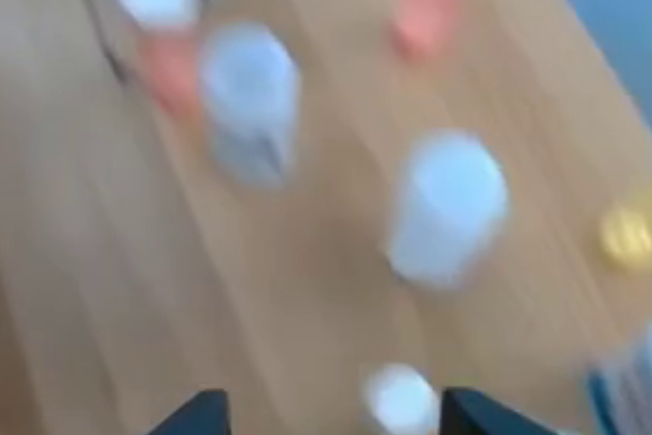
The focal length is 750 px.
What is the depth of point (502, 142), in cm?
31.2
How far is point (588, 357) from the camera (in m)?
0.285
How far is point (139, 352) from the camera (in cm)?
43.4
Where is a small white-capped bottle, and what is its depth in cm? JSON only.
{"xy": [248, 70], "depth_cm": 25.6}
